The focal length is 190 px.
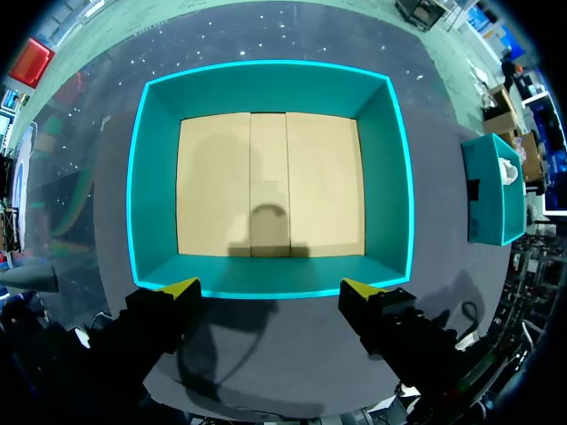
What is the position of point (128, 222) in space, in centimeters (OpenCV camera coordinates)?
(-20.1, 1.3, 18.9)

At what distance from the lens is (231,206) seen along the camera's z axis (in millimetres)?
328

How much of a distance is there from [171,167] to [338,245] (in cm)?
33.9

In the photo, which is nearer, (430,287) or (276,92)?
(276,92)

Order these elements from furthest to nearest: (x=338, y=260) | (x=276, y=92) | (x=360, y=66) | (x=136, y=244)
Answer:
(x=360, y=66) → (x=338, y=260) → (x=276, y=92) → (x=136, y=244)

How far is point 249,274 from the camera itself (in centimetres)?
25.4

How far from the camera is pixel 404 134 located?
8.22 inches

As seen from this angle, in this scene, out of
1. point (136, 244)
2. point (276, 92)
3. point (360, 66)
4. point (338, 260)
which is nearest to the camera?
point (136, 244)

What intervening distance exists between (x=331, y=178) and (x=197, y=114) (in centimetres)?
28.3

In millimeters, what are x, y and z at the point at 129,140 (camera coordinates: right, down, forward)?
(-355, -169, 313)

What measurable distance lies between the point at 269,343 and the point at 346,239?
0.271 meters

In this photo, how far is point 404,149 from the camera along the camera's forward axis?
20.9 centimetres

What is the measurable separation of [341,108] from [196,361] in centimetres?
64.4

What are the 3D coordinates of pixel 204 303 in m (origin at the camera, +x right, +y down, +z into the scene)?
(-0.157, 0.181, 0.330)

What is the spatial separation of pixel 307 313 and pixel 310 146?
32.1 cm

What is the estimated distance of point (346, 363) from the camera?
0.352 metres

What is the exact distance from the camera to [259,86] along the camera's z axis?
24.7 cm

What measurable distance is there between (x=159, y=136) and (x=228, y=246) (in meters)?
0.228

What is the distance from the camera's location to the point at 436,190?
1.178ft

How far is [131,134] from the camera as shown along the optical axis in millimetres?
314

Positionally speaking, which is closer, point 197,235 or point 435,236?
point 197,235

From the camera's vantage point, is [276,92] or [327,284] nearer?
[327,284]

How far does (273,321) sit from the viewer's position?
0.339m
